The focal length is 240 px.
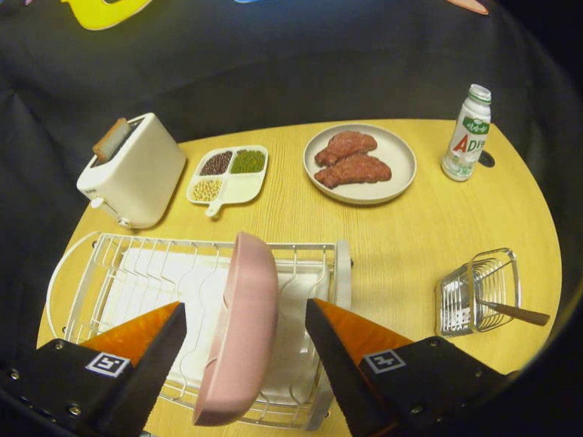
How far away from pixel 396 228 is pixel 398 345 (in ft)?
0.901

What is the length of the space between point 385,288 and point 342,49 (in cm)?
50.3

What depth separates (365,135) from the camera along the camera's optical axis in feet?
1.432

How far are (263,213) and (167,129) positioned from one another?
1.345 feet

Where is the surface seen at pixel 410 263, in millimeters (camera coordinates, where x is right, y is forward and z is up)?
(167, 302, -71)

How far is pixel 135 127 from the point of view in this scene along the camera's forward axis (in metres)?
0.371

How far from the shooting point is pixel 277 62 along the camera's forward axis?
40.7 centimetres

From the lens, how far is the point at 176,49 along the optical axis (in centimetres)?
35.2

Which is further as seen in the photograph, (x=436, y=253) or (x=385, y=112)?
(x=385, y=112)

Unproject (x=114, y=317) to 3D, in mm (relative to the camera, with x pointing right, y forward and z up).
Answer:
(-288, 296, -201)

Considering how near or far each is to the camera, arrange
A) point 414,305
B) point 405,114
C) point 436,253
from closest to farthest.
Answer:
point 414,305, point 436,253, point 405,114

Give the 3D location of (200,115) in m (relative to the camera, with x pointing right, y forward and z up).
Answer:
(-0.215, 0.517, 0.293)

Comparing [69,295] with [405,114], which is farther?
[405,114]

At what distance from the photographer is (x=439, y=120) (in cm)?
47.9

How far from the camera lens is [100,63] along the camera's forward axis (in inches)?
12.84

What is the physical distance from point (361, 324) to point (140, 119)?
1.753ft

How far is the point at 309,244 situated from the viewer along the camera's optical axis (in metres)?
0.257

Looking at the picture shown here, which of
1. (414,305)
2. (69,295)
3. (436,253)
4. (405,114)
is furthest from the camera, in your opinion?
(405,114)

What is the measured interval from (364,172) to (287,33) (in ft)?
1.159

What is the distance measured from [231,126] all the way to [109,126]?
1.245 feet

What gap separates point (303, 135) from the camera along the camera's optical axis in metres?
0.509

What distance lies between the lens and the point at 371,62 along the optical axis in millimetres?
397

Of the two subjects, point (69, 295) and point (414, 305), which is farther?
point (69, 295)
